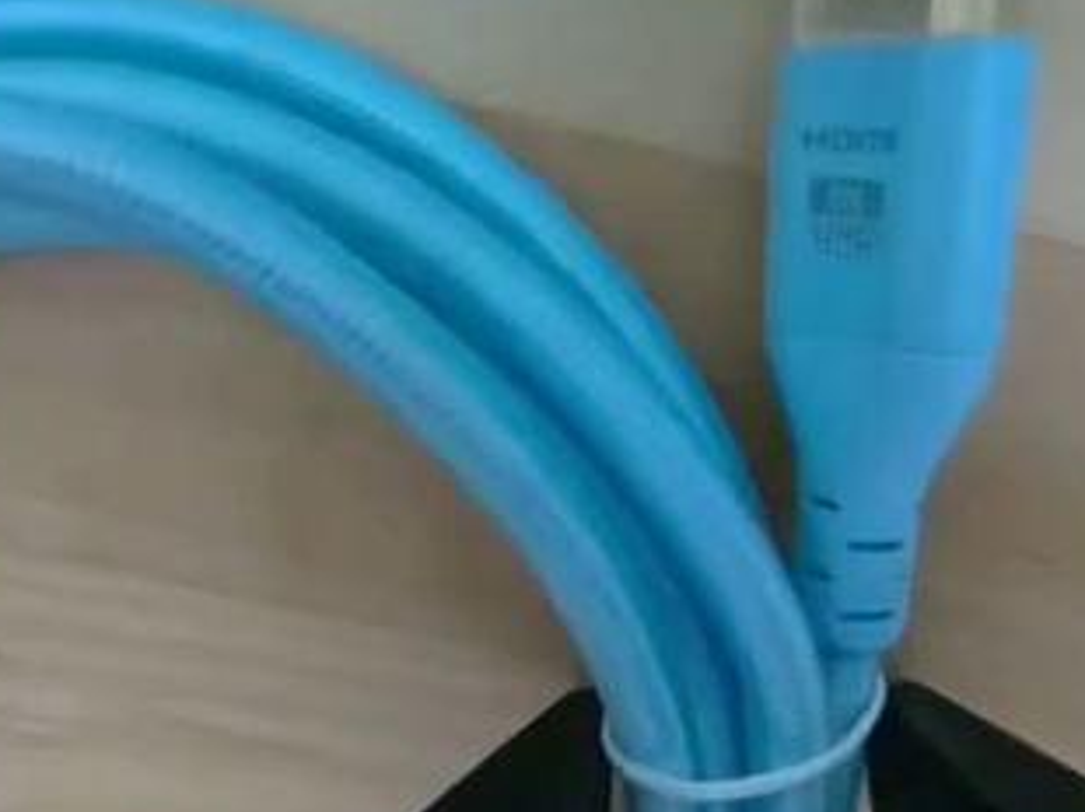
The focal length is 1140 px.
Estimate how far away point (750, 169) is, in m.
0.087
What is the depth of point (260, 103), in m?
0.080
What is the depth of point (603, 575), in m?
0.085
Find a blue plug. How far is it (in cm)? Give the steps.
Location: (894, 232)
Endpoints: (767, 304), (1005, 315)
Span in pixels = √((1005 − 767)² + (315 − 304)²) = 238 px
Real span ≈ 1.7 cm
Distance = focal length × real span ÷ span in pixels = 1140 × 1.7 ÷ 238 = 8.1 cm
